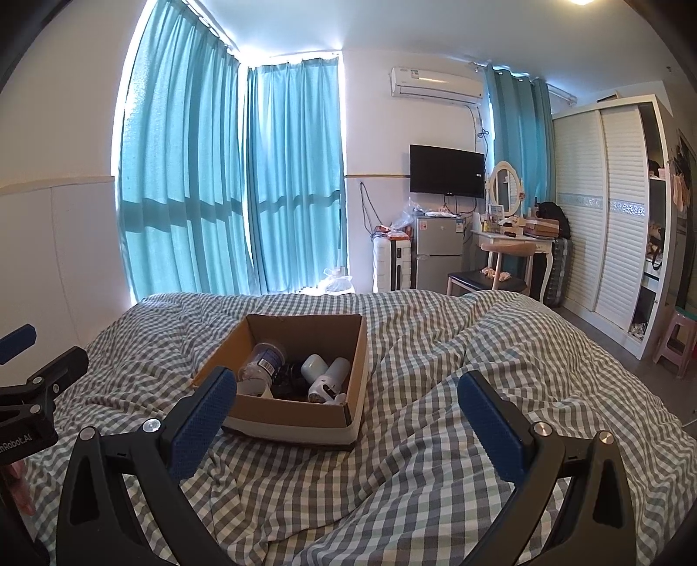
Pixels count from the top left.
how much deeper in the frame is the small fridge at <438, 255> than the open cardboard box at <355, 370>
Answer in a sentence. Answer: Compared with the open cardboard box at <355, 370>, the small fridge at <438, 255> is farther from the lens by 66.6 inches.
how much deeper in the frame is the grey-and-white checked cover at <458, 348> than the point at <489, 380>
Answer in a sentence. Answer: Compared with the point at <489, 380>, the grey-and-white checked cover at <458, 348> is farther from the lens by 5.5 inches.
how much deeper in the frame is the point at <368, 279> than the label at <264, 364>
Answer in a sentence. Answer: Compared with the label at <264, 364>, the point at <368, 279> is farther from the lens by 81.5 inches.
